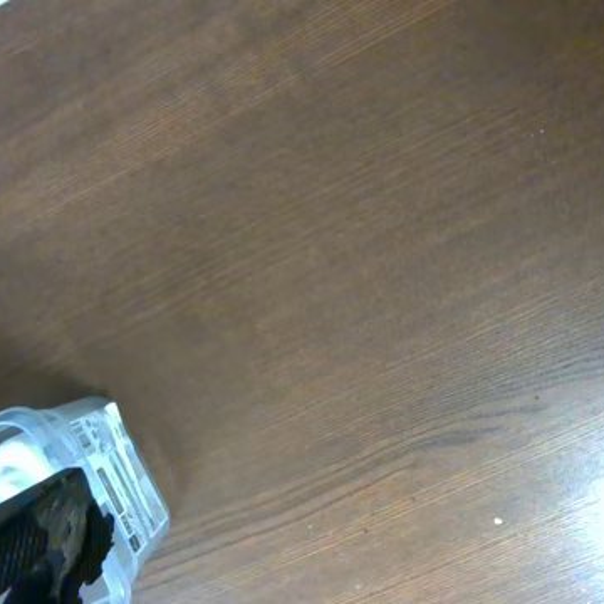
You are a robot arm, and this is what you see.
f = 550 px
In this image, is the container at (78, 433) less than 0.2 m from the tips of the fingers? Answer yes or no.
No.

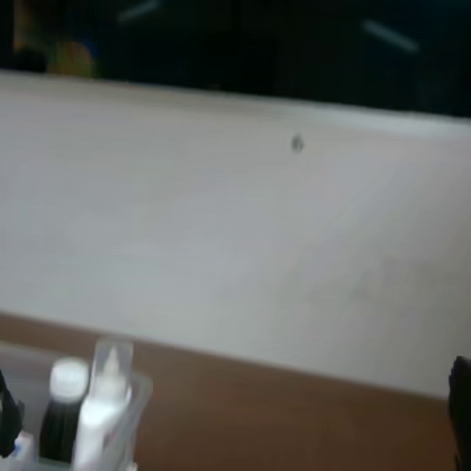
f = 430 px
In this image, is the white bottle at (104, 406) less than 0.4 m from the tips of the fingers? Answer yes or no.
Yes.

